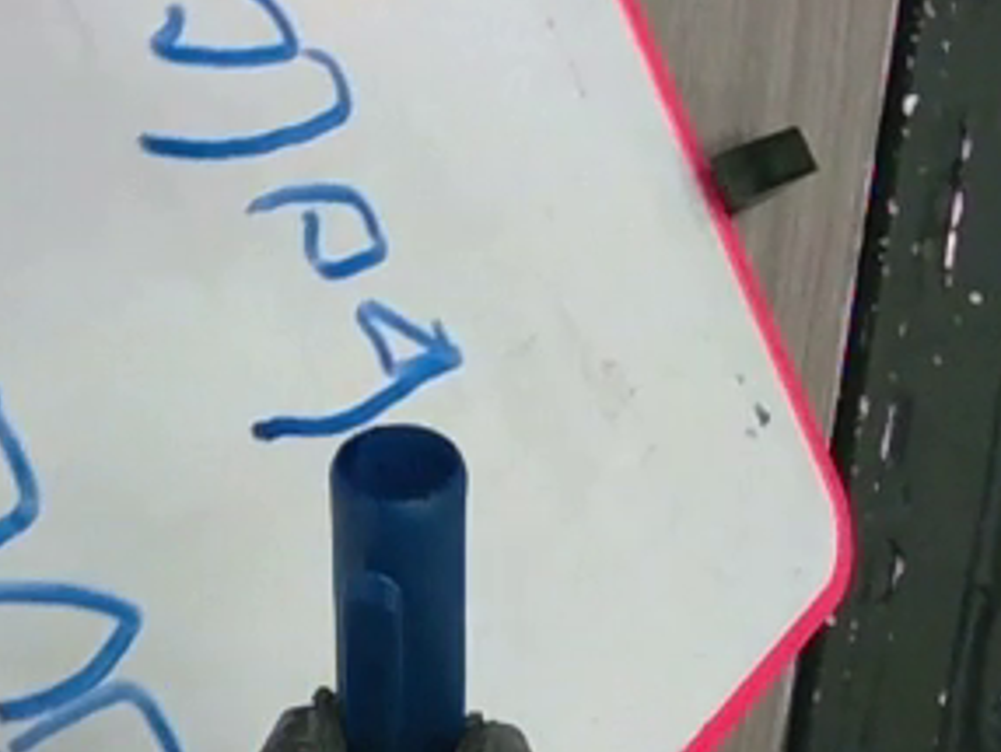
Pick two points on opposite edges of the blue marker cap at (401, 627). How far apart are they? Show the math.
Physical size ≈ 1.1 cm
Edges: (337, 627), (463, 627)
Apparent size = 463 − 337 = 126 px
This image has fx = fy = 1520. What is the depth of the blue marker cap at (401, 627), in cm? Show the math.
Distance = focal length × physical size ÷ apparent size = 1520 × 1.1 ÷ 126 = 13.3 cm
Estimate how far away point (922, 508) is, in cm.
43.1
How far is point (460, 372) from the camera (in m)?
0.31
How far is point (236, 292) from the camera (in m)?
0.28
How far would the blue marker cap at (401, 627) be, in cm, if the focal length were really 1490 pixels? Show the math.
Distance = focal length × physical size ÷ apparent size = 1490 × 1.1 ÷ 126 = 13.0 cm
